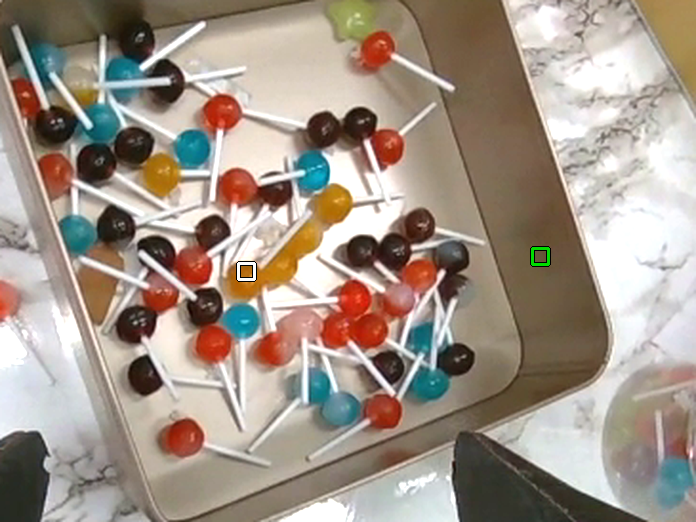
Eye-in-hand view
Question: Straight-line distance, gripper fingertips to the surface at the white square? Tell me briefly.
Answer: The fingertips are 14.6 cm from the surface at the white square.

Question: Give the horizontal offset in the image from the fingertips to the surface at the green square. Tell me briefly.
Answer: Probably 11.4 cm right.

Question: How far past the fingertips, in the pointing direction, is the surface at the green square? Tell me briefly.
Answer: The surface at the green square: 14.3 cm.

